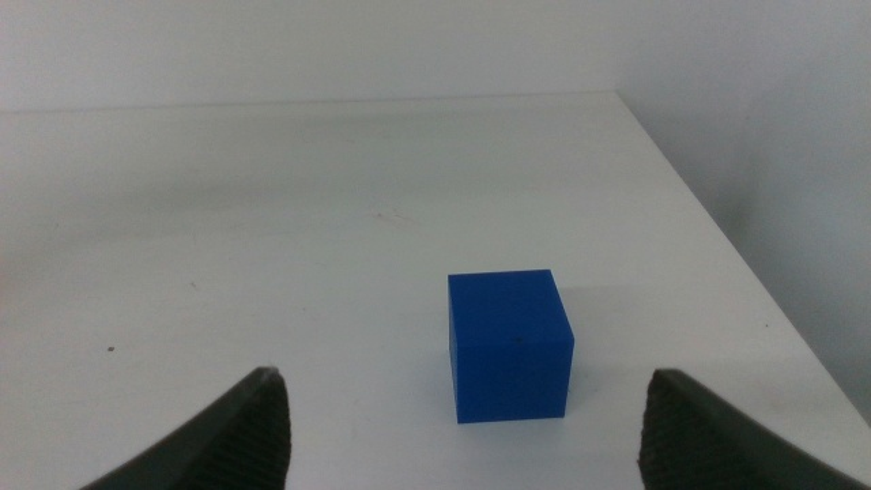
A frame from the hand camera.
range to the blue cube from gripper tips (millimetres)	145
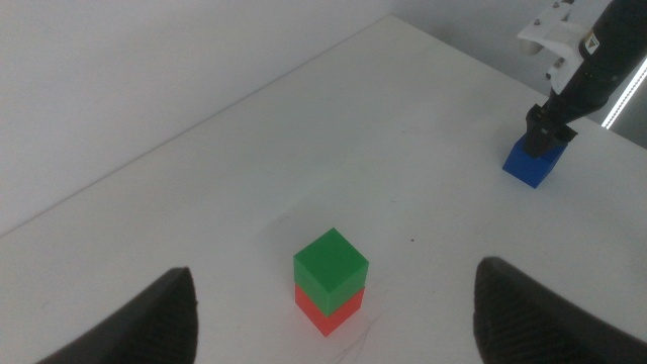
range to the red cube at pixel column 318, row 314 from gripper tips (millimetres)	361
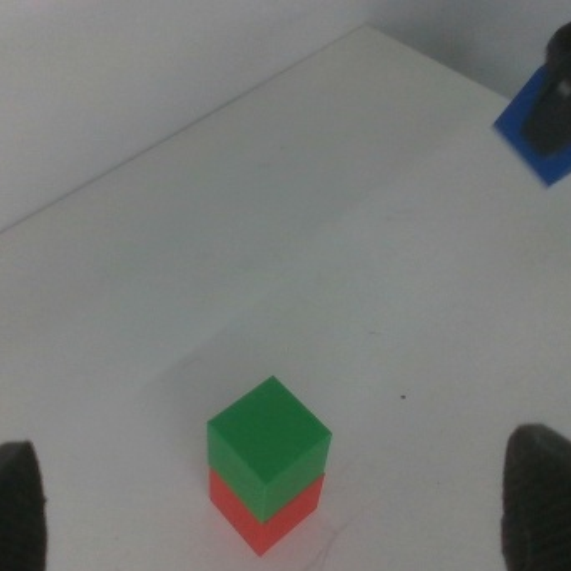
range to the blue cube at pixel column 548, row 167 from gripper tips (millimetres)	322
